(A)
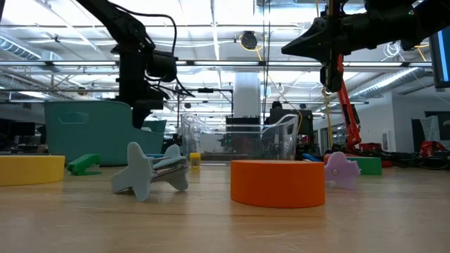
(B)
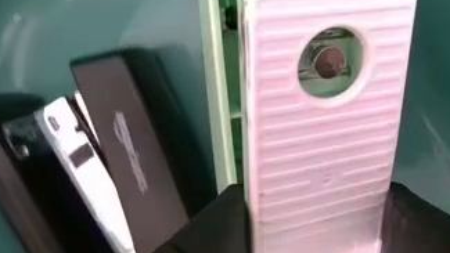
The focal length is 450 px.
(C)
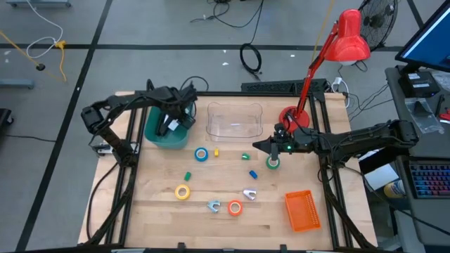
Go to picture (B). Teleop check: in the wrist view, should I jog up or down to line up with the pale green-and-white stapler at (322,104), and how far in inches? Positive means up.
1.2

